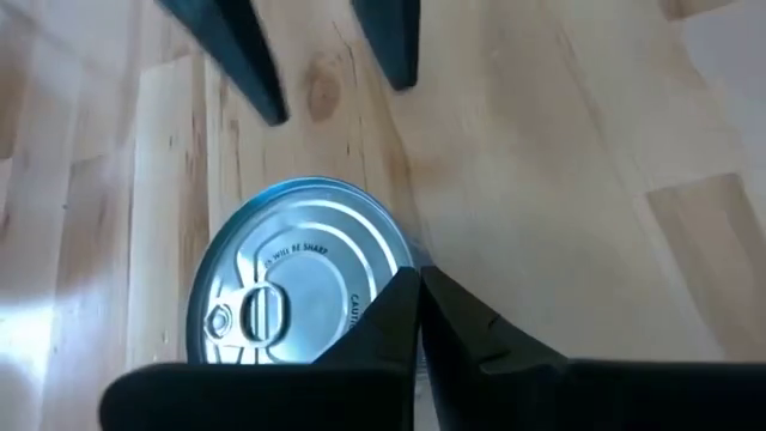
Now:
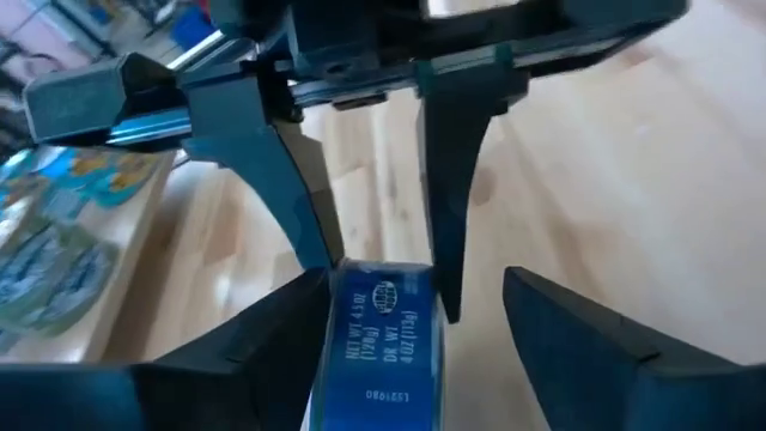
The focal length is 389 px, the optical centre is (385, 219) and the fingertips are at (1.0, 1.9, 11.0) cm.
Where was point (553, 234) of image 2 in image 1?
[389, 165]
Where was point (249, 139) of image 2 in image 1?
out of view
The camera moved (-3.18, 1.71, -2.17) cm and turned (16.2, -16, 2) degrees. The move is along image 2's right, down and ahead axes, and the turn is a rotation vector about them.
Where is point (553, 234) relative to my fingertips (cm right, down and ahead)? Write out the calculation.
Match in image 1: (389, 165)
Lens distortion: small
Corrected for the turn = (389, 165) rotated by (-16.2, 16, -2) degrees = (502, 274)
Shift in x = 502 - 553 = -51 px
Pixels from centre = 502 - 385 = 117 px
Depth = (focal length * move right - pixels from centre * move ahead) / shift = (389 * (-3.18) - 117 * (-2.17)) / (-51) = (-1237.02 - (-253.89)) / (-51) = -983.13 / (-51) = 19.3 cm
Right of the camera = (x - centre x) * depth / focal length = (553 - 385) * 19.3 / 389 = 8.3 cm
Down from the camera = (y - centre y) * depth / focal length = (234 - 219) * 19.3 / 389 = 0.7 cm
Offset = (right, down, depth) - fingertips = (8.3, 0.7, 19.3) - (1.0, 1.9, 11.0) = (7.3, -1.2, 8.3) cm
Between the fingers? no
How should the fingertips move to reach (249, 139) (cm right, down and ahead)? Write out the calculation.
Match in image 1: out of view, so can't triangulate
Depth: about 10.9 cm
Right of the camera = (x - centre x) * depth / focal length = (249 - 385) * 10.9 / 389 = -3.8 cm
Down from the camera = (y - centre y) * depth / focal length = (139 - 219) * 10.9 / 389 = -2.2 cm
Offset = (right, down, depth) - fingertips = (-3.8, -2.2, 10.9) - (1.0, 1.9, 11.0) = (-4.8, -4.1, -0.1) cm
Between the fingers? no
